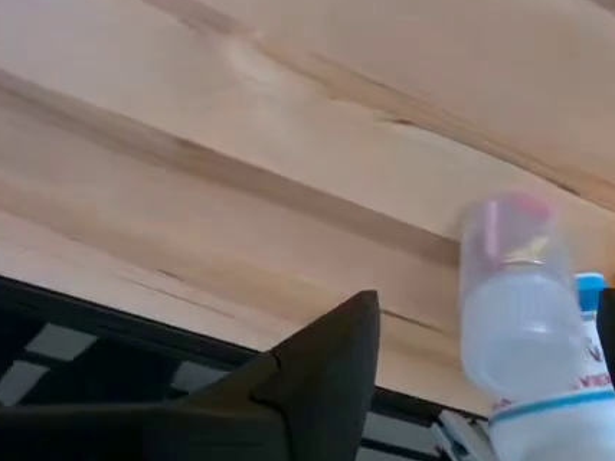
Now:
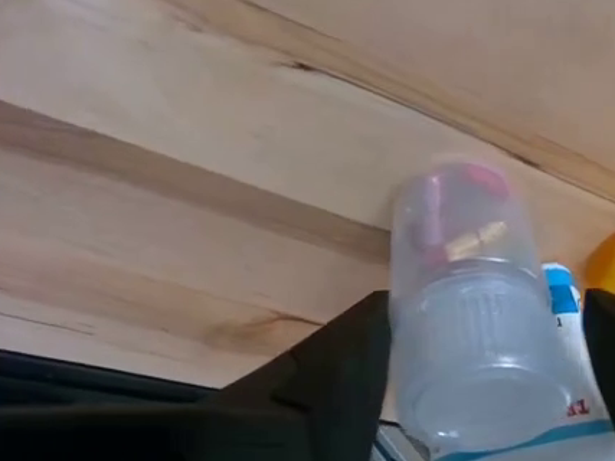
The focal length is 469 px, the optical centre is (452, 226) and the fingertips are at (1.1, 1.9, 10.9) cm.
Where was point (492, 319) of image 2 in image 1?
[535, 298]
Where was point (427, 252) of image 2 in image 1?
[486, 256]
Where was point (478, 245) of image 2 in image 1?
[525, 252]
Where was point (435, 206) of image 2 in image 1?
[493, 224]
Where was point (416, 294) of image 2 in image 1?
[481, 281]
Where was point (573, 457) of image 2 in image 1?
[595, 416]
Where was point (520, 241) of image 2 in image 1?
[560, 248]
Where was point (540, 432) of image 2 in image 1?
[567, 394]
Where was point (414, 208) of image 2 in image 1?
[477, 224]
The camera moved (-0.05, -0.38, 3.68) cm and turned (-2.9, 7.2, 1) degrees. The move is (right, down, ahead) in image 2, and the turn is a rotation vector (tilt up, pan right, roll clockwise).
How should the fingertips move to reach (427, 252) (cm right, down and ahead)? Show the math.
Match in image 1: (486, 256)
Lens distortion: small
Without the rotation = (486, 256) rotated by (2.9, -7.2, -1) degrees = (427, 232)
Parallax in y = 232 - 252 = -20 px
Pixels from centre = 232 - 226 = 6 px
Depth = (focal length * move down - pixels from centre * move ahead) / parallax = (469 * (-0.38) - 6 * 3.68) / (-20) = (-178.22 - 22.08) / (-20) = -200.3 / (-20) = 10.0 cm
Right of the camera = (x - centre x) * depth / focal length = (427 - 452) * 10.0 / 469 = -0.5 cm
Down from the camera = (y - centre y) * depth / focal length = (252 - 226) * 10.0 / 469 = 0.6 cm
From the fingertips = (right, down, depth) - fingertips = (-0.5, 0.6, 10.0) - (1.1, 1.9, 10.9) = (-1.6, -1.3, -0.9) cm
Between the fingers? maybe
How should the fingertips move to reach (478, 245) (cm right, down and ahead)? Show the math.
Match in image 1: (525, 252)
Lens distortion: small
Without the rotation = (525, 252) rotated by (2.9, -7.2, -1) degrees = (466, 227)
Parallax in y = 227 - 245 = -18 px
Pixels from centre = 227 - 226 = 1 px
Depth = (focal length * move down - pixels from centre * move ahead) / parallax = (469 * (-0.38) - 1 * 3.68) / (-18) = (-178.22 - 3.68) / (-18) = -181.9 / (-18) = 10.1 cm
Right of the camera = (x - centre x) * depth / focal length = (478 - 452) * 10.1 / 469 = 0.6 cm
Down from the camera = (y - centre y) * depth / focal length = (245 - 226) * 10.1 / 469 = 0.4 cm
From the fingertips = (right, down, depth) - fingertips = (0.6, 0.4, 10.1) - (1.1, 1.9, 10.9) = (-0.5, -1.5, -0.8) cm
Between the fingers? maybe
